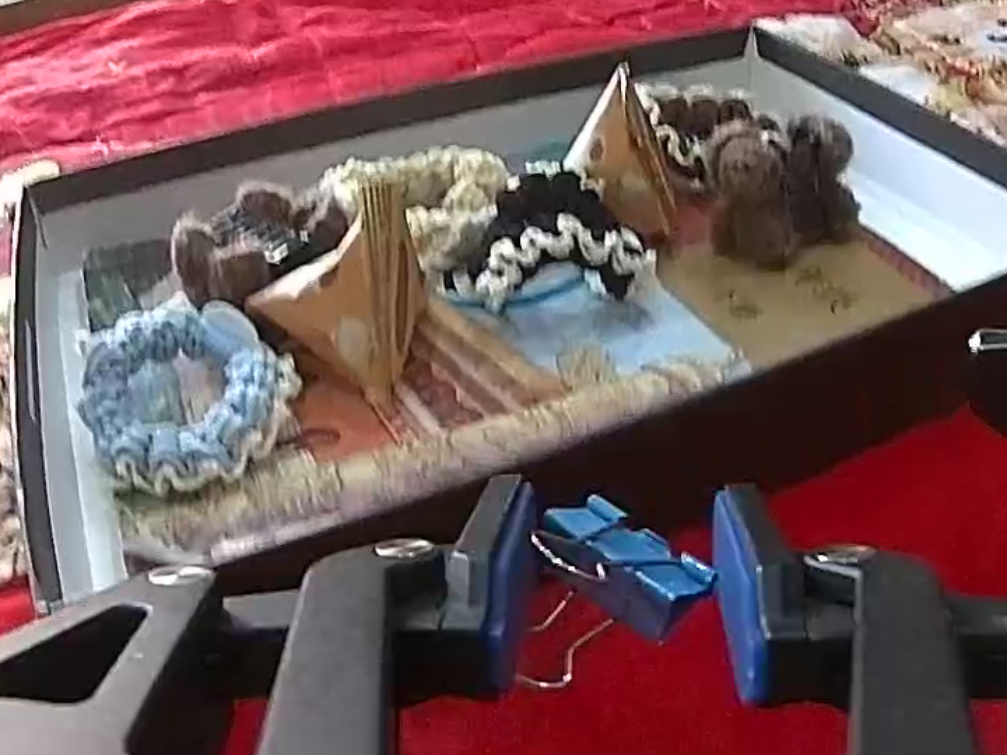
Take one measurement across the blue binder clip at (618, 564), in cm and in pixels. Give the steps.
Real size ≈ 1.3 cm
Edges: (595, 601), (642, 529)
Apparent size = √((642 - 595)² + (601 - 529)²) = 86 px
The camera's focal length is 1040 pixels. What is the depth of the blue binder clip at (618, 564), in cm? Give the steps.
Depth = focal length × real size / apparent size = 1040 × 1.3 / 86 = 15.7 cm
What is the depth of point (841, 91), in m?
0.41
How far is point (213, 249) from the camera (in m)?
0.30
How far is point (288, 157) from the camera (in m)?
0.37
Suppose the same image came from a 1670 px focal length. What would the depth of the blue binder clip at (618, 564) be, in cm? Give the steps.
Depth = focal length × real size / apparent size = 1670 × 1.3 / 86 = 25.2 cm
